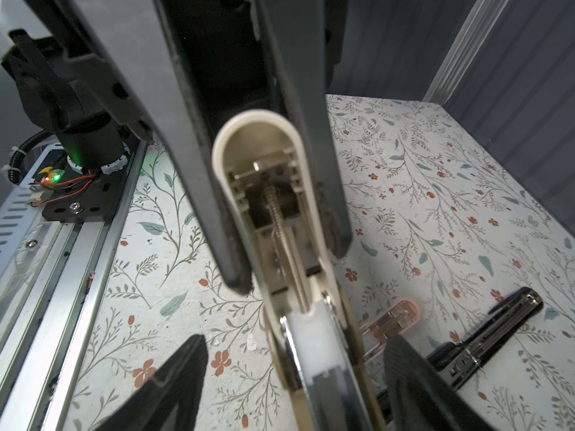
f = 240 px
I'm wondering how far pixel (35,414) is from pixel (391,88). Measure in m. About 0.840 m apart.
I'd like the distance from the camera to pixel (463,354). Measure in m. Pixel (463,354) sits about 0.236 m away.
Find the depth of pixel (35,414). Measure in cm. Pixel (35,414) sits about 19.6 cm away.
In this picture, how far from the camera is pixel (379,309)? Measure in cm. Maybe 28.0 cm.
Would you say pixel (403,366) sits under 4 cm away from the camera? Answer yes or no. No
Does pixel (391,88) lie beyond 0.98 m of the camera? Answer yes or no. No
